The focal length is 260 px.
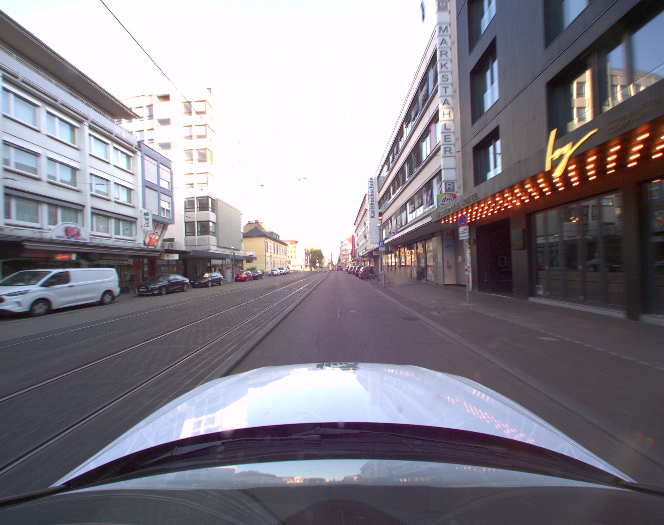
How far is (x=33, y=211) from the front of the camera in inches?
585

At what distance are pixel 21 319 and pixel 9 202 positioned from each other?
797 cm

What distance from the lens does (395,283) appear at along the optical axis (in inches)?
799

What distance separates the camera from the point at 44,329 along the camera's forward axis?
785 centimetres

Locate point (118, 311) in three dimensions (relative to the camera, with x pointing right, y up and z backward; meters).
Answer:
(-9.27, -2.09, -11.37)

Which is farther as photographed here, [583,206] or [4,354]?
[583,206]

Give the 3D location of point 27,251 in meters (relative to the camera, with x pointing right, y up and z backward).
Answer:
(-16.06, 0.56, -13.90)

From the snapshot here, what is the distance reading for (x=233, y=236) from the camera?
41546mm

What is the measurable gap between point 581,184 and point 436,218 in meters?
5.54

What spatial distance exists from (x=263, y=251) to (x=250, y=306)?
5081 centimetres

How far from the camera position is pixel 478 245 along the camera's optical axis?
12.2 m

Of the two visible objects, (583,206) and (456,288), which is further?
(456,288)

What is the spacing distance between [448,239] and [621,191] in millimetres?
10324

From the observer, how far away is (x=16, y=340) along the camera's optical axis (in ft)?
20.0

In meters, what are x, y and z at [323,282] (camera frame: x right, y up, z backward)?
(-0.83, -1.95, -26.15)

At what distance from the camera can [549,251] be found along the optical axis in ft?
27.0

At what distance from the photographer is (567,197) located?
23.9ft

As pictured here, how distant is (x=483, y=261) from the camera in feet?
39.8

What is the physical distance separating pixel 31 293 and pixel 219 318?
9.08 m

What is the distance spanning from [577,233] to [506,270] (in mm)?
5019

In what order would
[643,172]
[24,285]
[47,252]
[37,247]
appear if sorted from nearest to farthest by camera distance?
[643,172] → [24,285] → [37,247] → [47,252]

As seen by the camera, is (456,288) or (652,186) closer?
(652,186)

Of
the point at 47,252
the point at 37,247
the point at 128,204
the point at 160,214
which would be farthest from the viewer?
the point at 160,214
